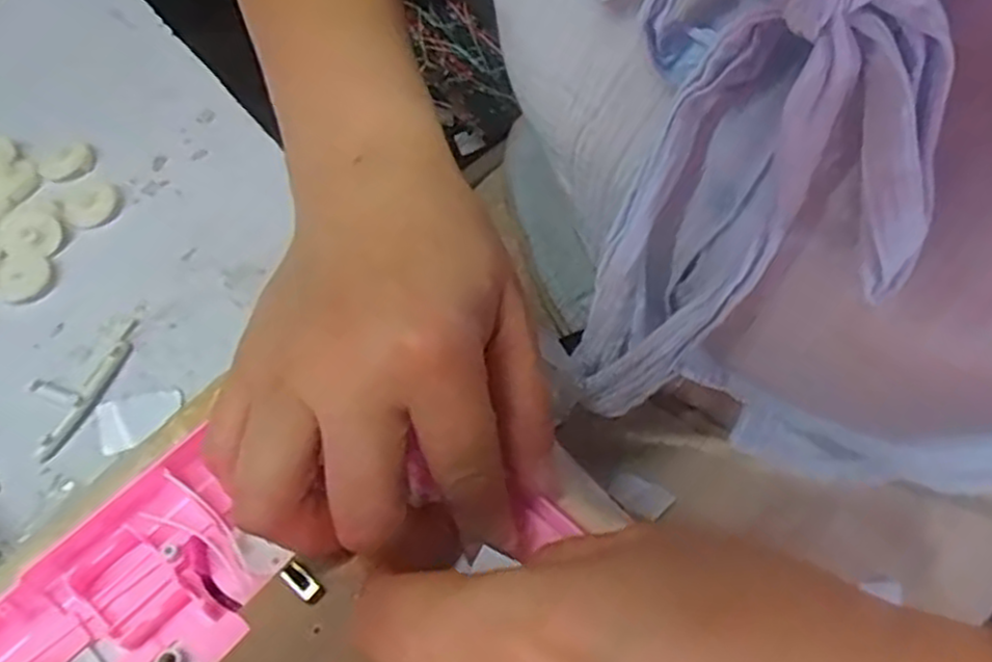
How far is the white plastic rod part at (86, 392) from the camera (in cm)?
30.5
